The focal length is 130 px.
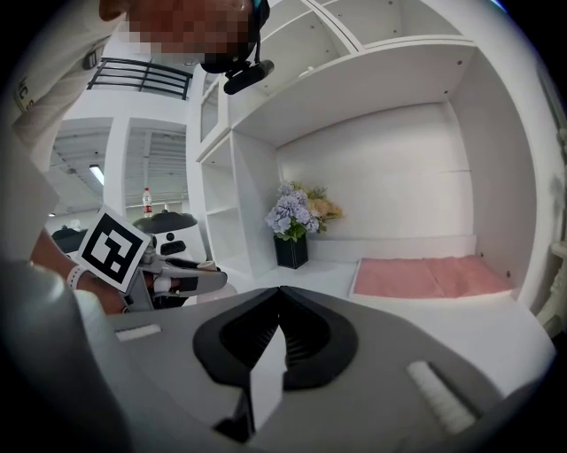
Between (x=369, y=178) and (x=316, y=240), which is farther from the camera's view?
(x=316, y=240)

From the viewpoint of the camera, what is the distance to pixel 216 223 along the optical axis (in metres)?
0.600

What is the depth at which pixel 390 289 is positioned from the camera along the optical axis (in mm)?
232

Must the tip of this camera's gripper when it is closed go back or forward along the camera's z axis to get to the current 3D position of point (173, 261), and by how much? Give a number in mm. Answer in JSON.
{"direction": "forward", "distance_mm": 61}

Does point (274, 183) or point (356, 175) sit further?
point (274, 183)

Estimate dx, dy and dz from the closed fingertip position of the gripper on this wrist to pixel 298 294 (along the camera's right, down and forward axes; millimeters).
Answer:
(18, 0, -15)

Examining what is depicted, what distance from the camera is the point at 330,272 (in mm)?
392

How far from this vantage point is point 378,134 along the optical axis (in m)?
0.337

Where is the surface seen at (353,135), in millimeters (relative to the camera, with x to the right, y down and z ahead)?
(247, -305, 385)

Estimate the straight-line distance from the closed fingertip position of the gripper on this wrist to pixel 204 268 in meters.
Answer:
0.133

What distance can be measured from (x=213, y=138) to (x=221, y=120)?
0.258 ft

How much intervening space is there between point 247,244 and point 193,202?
131.2 centimetres

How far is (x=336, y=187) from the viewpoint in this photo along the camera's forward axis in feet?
1.493

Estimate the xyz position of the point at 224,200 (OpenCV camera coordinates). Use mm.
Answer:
(-294, -115, 639)

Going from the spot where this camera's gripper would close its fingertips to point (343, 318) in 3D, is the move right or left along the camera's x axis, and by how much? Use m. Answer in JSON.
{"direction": "right", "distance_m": 0.040}

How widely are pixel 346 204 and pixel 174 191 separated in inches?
228.43

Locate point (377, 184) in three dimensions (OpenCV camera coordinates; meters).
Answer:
(0.308, -0.126, 0.372)

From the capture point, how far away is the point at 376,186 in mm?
376

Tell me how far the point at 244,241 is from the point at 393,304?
413 mm

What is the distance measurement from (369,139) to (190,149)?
1.716 meters

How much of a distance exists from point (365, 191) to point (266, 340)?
1.543 ft

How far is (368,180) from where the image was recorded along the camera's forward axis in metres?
0.387

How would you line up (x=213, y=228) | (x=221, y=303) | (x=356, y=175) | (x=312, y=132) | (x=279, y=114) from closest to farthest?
(x=221, y=303), (x=279, y=114), (x=356, y=175), (x=312, y=132), (x=213, y=228)

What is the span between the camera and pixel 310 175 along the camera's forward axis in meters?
0.506

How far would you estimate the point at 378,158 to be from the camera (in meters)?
0.356

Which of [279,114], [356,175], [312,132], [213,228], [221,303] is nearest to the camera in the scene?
[221,303]

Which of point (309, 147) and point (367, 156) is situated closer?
point (367, 156)
